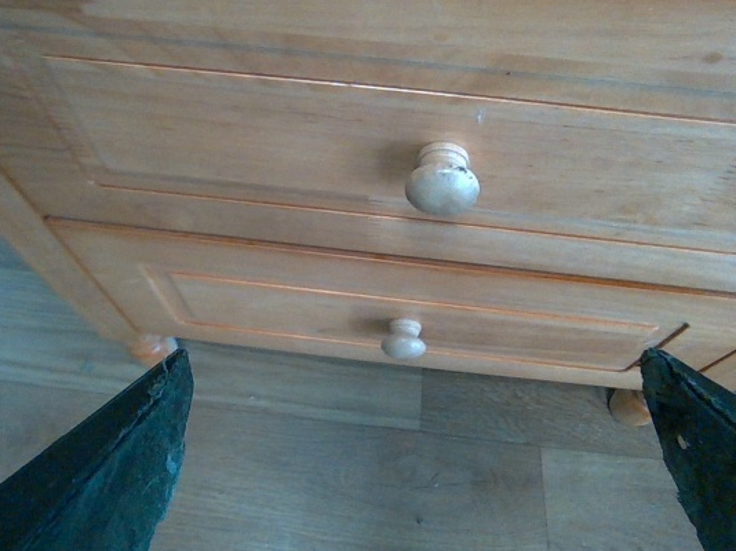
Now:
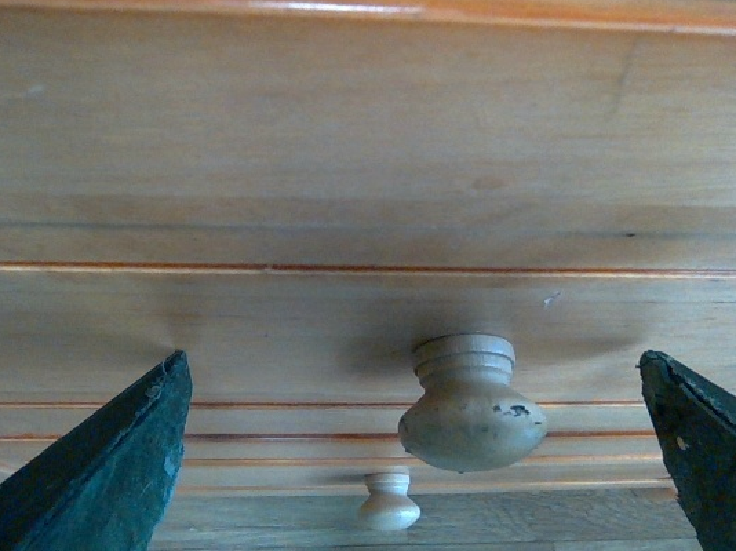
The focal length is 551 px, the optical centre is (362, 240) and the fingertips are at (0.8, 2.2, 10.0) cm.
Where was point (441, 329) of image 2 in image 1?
[429, 136]
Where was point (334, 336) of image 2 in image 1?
[366, 138]
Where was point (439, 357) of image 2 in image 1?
[429, 151]
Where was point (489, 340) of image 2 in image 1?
[454, 146]
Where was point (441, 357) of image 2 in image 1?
[430, 151]
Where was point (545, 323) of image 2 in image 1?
[480, 136]
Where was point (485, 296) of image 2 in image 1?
[448, 111]
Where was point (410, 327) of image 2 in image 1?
[416, 132]
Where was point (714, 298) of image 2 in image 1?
[562, 122]
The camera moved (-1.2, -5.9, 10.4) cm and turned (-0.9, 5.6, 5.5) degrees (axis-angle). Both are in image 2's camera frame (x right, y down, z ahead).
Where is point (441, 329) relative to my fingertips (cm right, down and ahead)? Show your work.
In image 1: (429, 136)
Lens distortion: small
Without the rotation = (429, 136) rotated by (0.9, -5.6, -5.5) degrees = (364, 124)
Parallax in y = 124 - 329 = -205 px
Pixels from centre = 124 - 240 = -116 px
Depth = (focal length * move down - pixels from centre * move ahead) / parallax = (551 * (-5.9) - (-116) * 10.4) / (-205) = (-3250.9 - (-1206.4)) / (-205) = -2044.5 / (-205) = 10.0 cm
Right of the camera = (x - centre x) * depth / focal length = (441 - 362) * 10.0 / 551 = 1.4 cm
Down from the camera = (y - centre y) * depth / focal length = (329 - 240) * 10.0 / 551 = 1.6 cm
From the fingertips = (right, down, depth) - fingertips = (1.4, 1.6, 10.0) - (0.8, 2.2, 10.0) = (0.6, -0.6, 0.0) cm
Between the fingers? yes
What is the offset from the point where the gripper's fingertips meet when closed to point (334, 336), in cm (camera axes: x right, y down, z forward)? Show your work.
In image 1: (366, 138)
Lens distortion: small
Without the rotation = (366, 138) rotated by (0.9, -5.6, -5.5) degrees = (302, 131)
Parallax in y = 131 - 336 = -205 px
Pixels from centre = 131 - 240 = -109 px
Depth = (focal length * move down - pixels from centre * move ahead) / parallax = (551 * (-5.9) - (-109) * 10.4) / (-205) = (-3250.9 - (-1133.6)) / (-205) = -2117.3 / (-205) = 10.3 cm
Right of the camera = (x - centre x) * depth / focal length = (334 - 362) * 10.3 / 551 = -0.5 cm
Down from the camera = (y - centre y) * depth / focal length = (336 - 240) * 10.3 / 551 = 1.8 cm
From the fingertips = (right, down, depth) - fingertips = (-0.5, 1.8, 10.3) - (0.8, 2.2, 10.0) = (-1.3, -0.4, 0.3) cm
Between the fingers? yes
